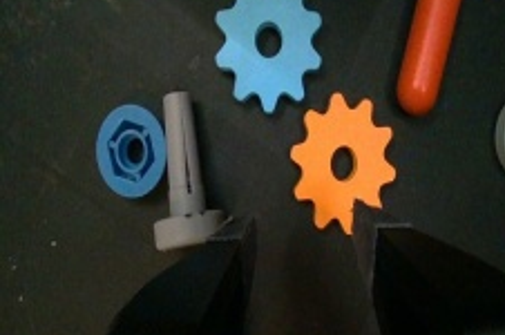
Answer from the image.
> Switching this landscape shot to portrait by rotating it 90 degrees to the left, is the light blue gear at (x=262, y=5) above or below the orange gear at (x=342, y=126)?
below
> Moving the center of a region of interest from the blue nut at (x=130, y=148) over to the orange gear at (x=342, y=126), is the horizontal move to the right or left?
right
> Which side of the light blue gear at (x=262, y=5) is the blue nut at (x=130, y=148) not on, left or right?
right
